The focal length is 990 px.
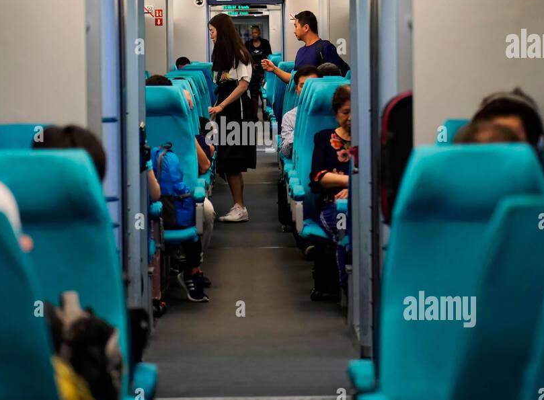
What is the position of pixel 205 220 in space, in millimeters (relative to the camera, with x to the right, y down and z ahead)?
(-500, 156, 7447)

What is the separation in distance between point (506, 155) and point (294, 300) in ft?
14.6

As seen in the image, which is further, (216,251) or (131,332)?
(216,251)

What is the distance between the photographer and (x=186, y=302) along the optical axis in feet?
22.7

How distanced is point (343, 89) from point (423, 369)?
372 cm

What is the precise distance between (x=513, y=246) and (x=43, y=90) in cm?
296

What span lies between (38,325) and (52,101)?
8.55 feet

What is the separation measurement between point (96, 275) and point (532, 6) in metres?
2.56

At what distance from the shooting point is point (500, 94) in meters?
3.75

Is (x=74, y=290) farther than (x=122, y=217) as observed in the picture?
No

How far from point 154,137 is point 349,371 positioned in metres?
4.52

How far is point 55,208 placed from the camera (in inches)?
107

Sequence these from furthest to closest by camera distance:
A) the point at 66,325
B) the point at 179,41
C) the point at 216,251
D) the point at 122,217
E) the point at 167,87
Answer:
1. the point at 179,41
2. the point at 216,251
3. the point at 167,87
4. the point at 122,217
5. the point at 66,325

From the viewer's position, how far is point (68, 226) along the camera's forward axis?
2.75m

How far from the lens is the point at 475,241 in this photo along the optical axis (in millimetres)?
2786

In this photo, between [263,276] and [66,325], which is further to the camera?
[263,276]

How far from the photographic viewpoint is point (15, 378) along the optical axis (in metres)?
2.08

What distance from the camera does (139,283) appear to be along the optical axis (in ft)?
18.5

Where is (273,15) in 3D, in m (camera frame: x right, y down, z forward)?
(0.03, -4.02, 21.59)

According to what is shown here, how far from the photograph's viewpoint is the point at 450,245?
276cm

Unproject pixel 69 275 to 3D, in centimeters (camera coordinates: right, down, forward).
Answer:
(-58, 21, 282)

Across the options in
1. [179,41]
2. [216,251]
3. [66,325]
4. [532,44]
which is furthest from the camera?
[179,41]

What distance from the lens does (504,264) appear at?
6.77 feet
